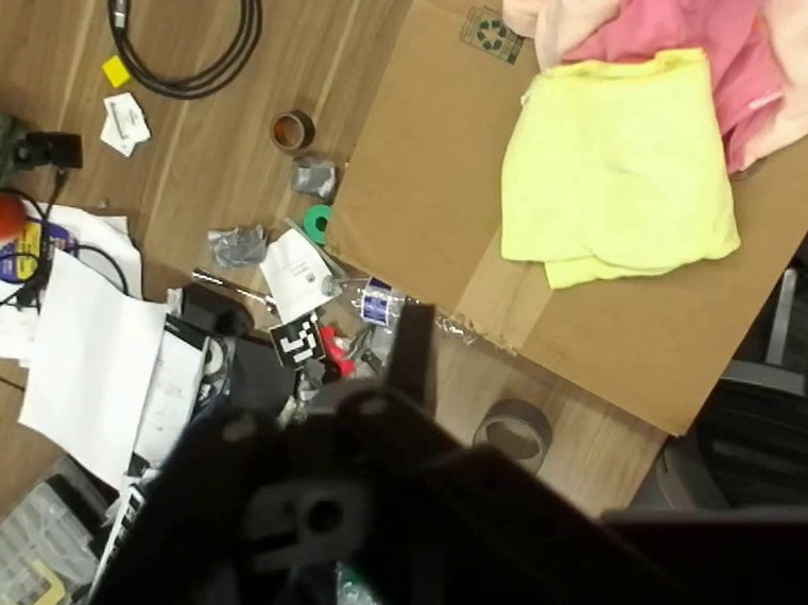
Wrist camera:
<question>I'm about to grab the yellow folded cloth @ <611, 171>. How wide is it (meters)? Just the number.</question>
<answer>0.168</answer>
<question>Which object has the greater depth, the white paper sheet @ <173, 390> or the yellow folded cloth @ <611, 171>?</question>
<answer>white paper sheet</answer>
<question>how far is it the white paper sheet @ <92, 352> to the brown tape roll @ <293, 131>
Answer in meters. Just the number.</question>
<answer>0.448</answer>
